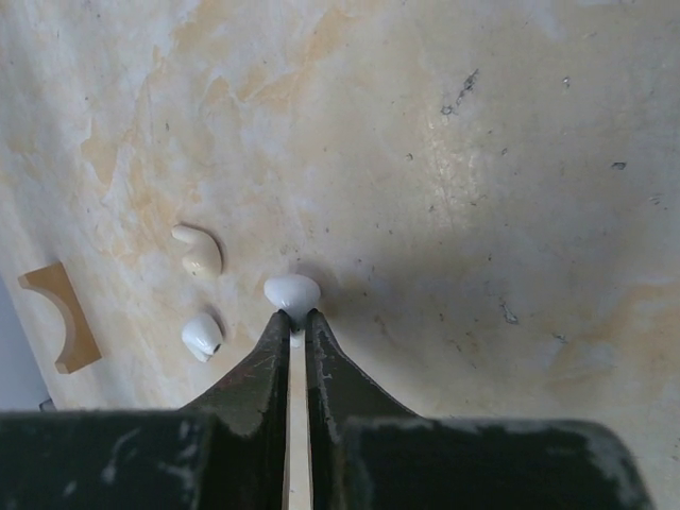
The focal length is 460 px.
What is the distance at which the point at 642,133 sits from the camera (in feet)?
0.28

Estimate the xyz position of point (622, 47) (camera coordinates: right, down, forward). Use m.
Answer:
(0.049, -0.036, 0.081)

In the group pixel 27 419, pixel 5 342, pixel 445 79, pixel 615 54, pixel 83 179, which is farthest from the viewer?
pixel 5 342

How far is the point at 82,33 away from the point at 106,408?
0.934 feet

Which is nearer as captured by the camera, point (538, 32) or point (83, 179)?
point (538, 32)

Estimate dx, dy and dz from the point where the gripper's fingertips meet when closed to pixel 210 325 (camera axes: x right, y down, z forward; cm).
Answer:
(-4.3, 0.9, 4.5)

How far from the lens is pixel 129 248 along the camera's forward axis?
234 millimetres

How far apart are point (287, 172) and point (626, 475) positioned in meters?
0.12

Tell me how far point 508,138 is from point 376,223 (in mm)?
42

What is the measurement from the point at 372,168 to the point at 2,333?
21.76 inches

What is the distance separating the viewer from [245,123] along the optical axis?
148mm

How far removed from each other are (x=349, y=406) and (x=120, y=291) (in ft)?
0.74

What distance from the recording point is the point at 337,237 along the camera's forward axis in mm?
138

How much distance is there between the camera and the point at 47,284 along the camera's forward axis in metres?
0.31

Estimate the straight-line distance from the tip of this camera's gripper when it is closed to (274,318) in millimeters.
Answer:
18

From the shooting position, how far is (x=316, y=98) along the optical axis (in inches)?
4.98

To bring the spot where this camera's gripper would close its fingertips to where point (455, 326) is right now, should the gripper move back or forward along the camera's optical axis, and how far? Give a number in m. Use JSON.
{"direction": "back", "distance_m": 0.026}

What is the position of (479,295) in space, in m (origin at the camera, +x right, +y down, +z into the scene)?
(0.034, 0.010, 0.115)

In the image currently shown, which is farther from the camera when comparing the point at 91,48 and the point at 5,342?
the point at 5,342

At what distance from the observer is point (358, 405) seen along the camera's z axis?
7.7 cm

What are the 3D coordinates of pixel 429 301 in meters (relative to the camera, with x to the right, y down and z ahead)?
(0.024, 0.012, 0.124)

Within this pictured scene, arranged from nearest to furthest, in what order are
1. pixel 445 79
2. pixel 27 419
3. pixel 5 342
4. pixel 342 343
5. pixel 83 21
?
pixel 27 419 < pixel 445 79 < pixel 342 343 < pixel 83 21 < pixel 5 342

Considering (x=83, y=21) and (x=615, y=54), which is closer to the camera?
(x=615, y=54)

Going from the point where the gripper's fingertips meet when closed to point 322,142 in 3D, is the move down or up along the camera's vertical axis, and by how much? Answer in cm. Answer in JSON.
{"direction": "up", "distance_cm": 5.3}

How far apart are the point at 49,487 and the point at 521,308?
0.330 feet

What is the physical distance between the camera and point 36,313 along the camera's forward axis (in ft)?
1.34

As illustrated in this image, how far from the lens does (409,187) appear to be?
11.7 centimetres
